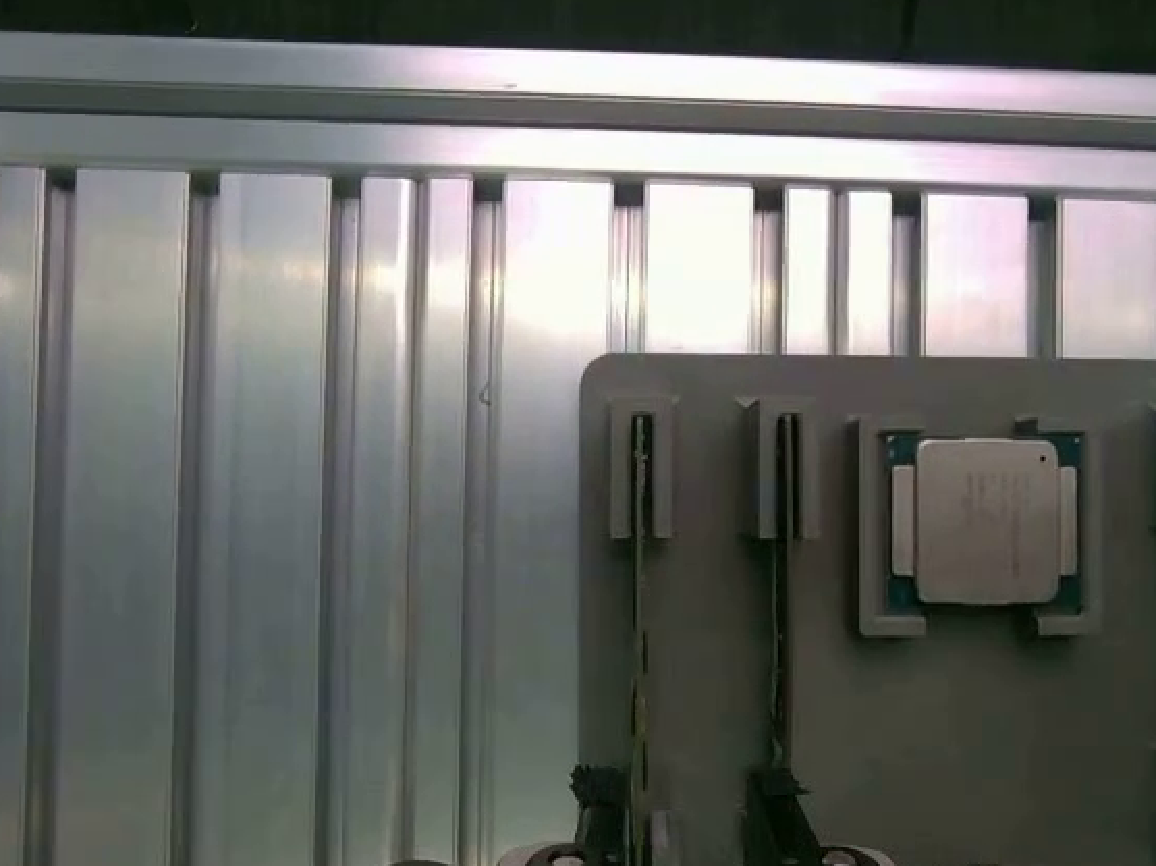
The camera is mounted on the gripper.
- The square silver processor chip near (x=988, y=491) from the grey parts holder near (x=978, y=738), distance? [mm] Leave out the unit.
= 69
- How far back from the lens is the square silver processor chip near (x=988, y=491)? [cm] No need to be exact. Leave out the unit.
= 21
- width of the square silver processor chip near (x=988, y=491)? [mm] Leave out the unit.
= 38
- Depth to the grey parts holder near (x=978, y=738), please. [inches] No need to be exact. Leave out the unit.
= 9
